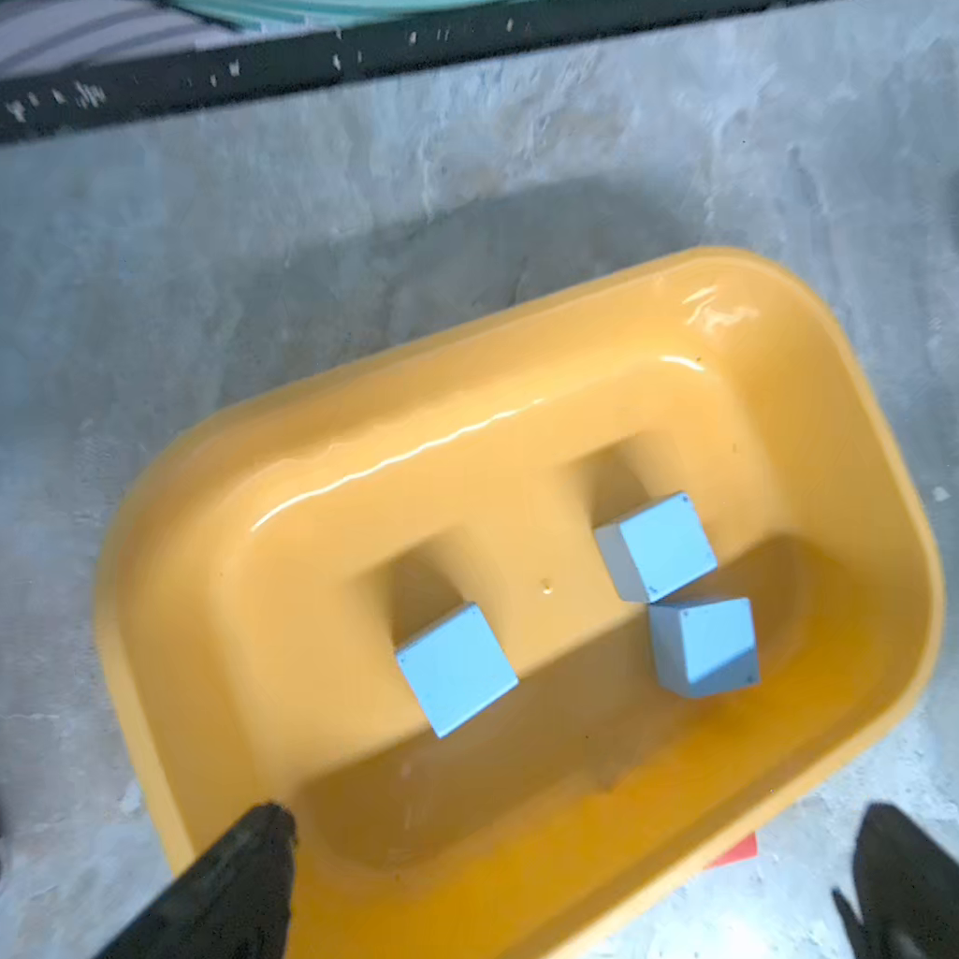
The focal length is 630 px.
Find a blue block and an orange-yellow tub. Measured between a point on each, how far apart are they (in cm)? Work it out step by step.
Blue block: at (704, 635), depth: about 23.1 cm
Orange-yellow tub: at (405, 487), depth: about 23.9 cm
Offset across the image: about 12.3 cm
Depth offset = 23.9 - 23.1 = 0.8 cm
Straight-line distance = sqrt(offset across the image^2 + depth offset^2) = sqrt(12.3^2 + 0.8^2) = 12.3 cm
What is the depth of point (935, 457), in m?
0.31
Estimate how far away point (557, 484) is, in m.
0.26
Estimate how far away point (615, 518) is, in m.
0.24
